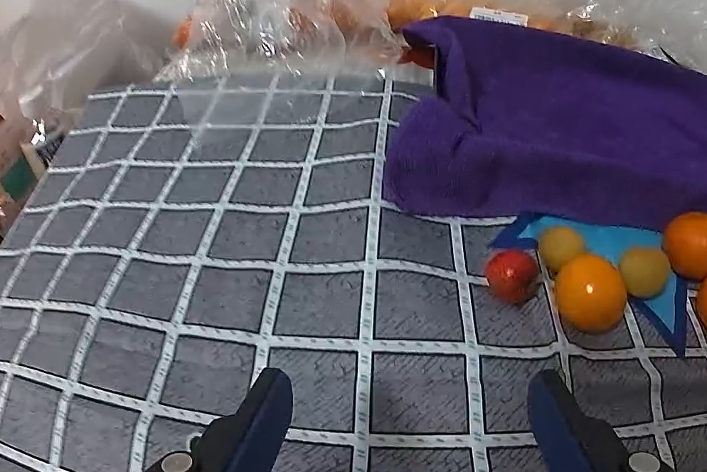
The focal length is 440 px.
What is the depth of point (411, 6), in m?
0.391
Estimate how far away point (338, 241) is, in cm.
20.8
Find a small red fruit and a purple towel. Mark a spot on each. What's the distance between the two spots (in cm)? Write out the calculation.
Small red fruit: at (509, 272), depth ≈ 18.4 cm
Purple towel: at (537, 121), depth ≈ 28.8 cm
Difference across the image ≈ 11.4 cm
Depth difference = 28.8 - 18.4 = 10.4 cm
Distance = √(difference across the image² + depth difference²) = √(11.4² + 10.4²) = 15.4 cm
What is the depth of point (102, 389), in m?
0.143
